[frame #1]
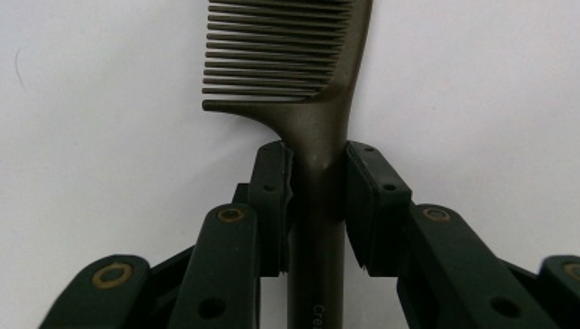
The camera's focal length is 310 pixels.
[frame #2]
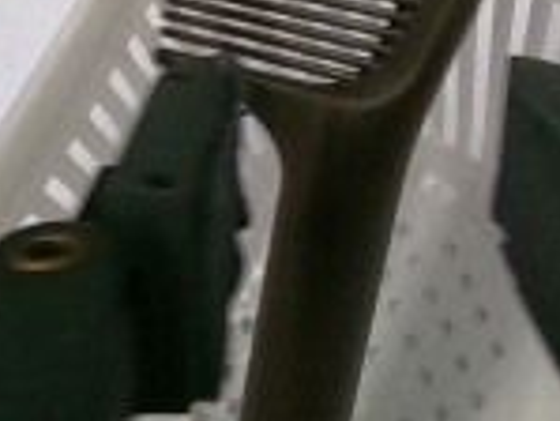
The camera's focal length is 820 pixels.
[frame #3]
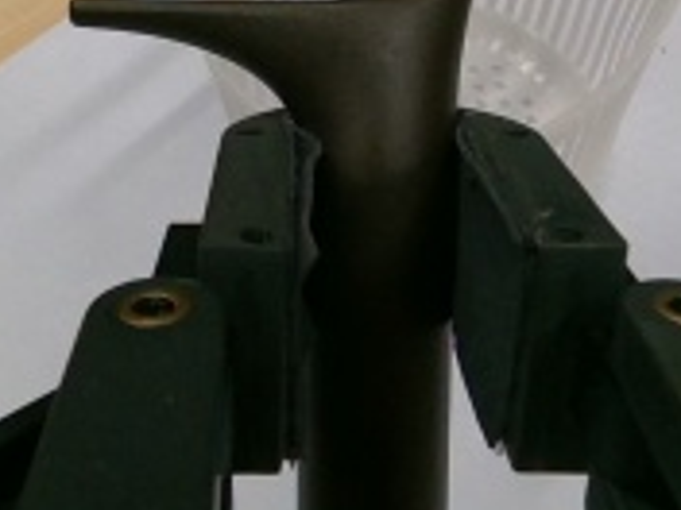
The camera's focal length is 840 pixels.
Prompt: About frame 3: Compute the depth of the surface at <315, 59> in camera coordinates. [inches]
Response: 4 inches

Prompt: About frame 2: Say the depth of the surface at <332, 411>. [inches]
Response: 4 inches

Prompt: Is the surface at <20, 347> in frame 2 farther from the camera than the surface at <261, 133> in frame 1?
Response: no

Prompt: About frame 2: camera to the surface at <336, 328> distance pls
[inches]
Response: 4 inches

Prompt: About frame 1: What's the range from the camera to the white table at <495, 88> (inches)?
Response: 4 inches

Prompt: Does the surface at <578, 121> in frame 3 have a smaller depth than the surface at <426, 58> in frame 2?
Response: no

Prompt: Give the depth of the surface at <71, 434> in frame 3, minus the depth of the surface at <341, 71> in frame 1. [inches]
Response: -1 inch

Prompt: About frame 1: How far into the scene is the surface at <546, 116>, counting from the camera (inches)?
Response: 4 inches

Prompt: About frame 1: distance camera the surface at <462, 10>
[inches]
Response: 4 inches

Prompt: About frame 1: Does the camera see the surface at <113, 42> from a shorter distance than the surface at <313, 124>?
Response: no

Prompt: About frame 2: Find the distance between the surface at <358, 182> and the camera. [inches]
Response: 4 inches

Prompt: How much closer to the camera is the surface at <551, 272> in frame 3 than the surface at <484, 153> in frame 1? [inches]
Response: 1 inch

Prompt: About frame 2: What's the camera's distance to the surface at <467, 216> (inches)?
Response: 7 inches

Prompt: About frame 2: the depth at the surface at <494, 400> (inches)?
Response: 7 inches

